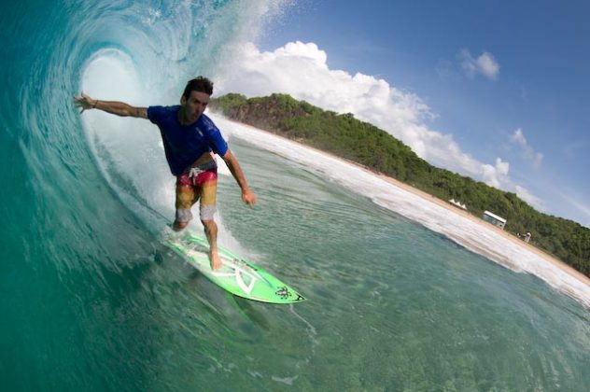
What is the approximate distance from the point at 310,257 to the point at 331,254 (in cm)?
102

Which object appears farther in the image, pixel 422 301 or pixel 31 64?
pixel 422 301

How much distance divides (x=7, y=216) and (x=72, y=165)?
2.63 m

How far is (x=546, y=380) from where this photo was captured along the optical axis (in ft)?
23.6

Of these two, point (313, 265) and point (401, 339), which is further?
point (313, 265)

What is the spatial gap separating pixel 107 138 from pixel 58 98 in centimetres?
265

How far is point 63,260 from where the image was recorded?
3871mm

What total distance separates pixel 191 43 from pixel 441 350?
9418 mm

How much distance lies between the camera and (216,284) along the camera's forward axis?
5602 millimetres

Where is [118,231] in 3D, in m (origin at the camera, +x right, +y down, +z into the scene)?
(-2.42, 0.48, 5.54)

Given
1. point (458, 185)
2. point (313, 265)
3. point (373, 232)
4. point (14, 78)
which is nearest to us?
point (14, 78)

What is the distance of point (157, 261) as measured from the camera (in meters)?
5.52

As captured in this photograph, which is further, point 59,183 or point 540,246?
point 540,246

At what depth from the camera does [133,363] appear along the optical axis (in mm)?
3367

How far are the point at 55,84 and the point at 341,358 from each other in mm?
5662

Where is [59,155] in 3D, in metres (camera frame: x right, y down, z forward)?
(-3.34, -0.58, 5.72)

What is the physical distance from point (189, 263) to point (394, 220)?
1574 cm

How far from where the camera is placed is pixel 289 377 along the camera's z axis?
4.24 meters

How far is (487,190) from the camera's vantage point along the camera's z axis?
6694cm

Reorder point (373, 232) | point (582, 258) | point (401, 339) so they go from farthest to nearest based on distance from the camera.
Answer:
point (582, 258) → point (373, 232) → point (401, 339)

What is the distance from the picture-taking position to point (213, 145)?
16.3 ft

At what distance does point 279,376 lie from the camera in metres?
4.20

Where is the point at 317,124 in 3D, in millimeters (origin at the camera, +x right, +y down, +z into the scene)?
(4498, -14044, 79438)
